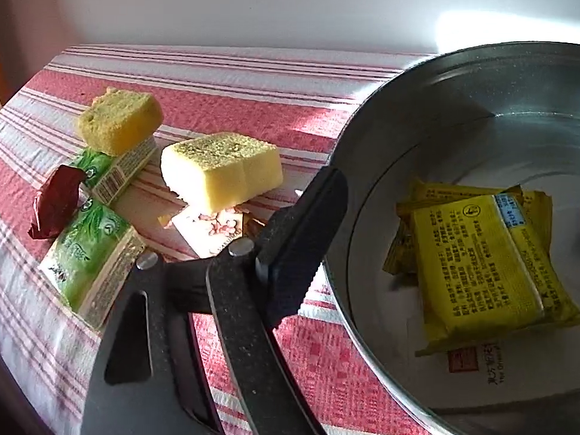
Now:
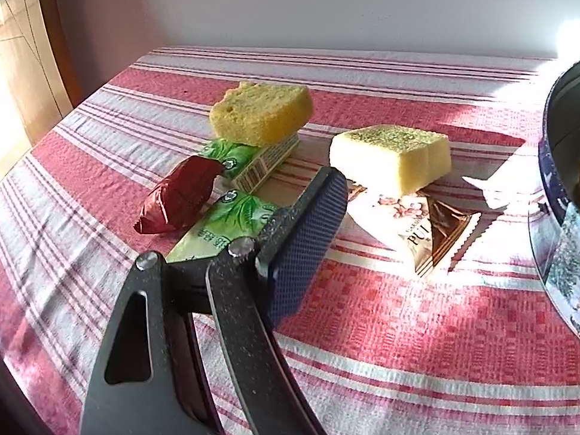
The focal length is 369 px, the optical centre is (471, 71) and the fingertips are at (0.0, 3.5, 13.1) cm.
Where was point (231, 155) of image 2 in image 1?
[93, 163]
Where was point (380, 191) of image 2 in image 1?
[199, 206]
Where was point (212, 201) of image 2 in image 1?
[77, 210]
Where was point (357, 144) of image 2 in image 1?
[179, 157]
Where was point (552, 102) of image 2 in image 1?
[367, 112]
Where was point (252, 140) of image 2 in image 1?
[105, 150]
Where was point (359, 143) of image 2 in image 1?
[181, 156]
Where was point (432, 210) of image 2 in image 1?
[245, 228]
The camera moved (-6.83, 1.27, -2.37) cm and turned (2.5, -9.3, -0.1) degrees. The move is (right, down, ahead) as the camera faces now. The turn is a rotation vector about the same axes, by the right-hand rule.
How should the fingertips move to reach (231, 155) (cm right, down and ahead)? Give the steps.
Same point in image 1: (93, 163)
Lens distortion: too large to triangulate
Estimated depth ≈ 19.4 cm
Right of the camera ≈ -15.3 cm
Down from the camera ≈ 5.3 cm
From the fingertips = (right, down, depth) - fingertips = (-15.3, 5.3, 19.4) - (0.0, 3.5, 13.1) = (-15.3, 1.8, 6.3) cm
If I closed now, would that point be between the fingertips? no
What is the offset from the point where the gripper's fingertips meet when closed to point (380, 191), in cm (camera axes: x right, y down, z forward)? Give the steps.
Same point in image 1: (199, 206)
Lens distortion: too large to triangulate
Estimated depth ≈ 18.0 cm
Right of the camera ≈ -4.7 cm
Down from the camera ≈ 6.2 cm
From the fingertips = (right, down, depth) - fingertips = (-4.7, 6.2, 18.0) - (0.0, 3.5, 13.1) = (-4.7, 2.7, 4.9) cm
If I closed now, would that point be between the fingertips? no
